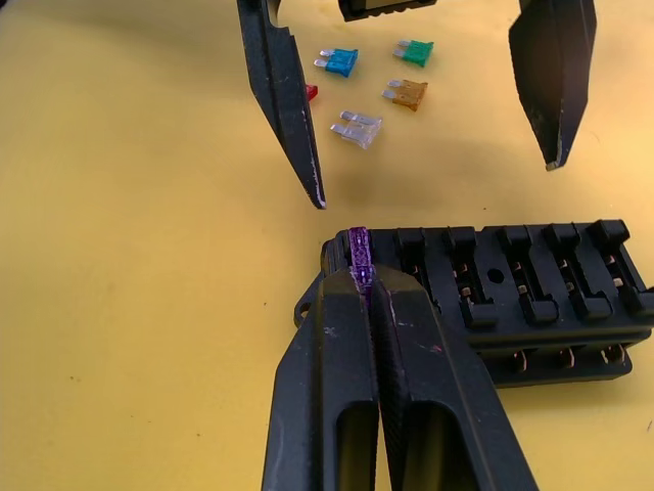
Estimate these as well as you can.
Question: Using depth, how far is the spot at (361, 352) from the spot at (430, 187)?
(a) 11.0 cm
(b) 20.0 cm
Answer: (a)

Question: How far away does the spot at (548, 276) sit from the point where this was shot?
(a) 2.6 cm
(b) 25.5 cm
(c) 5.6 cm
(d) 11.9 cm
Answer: (d)

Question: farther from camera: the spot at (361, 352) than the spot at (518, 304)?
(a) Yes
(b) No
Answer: (b)

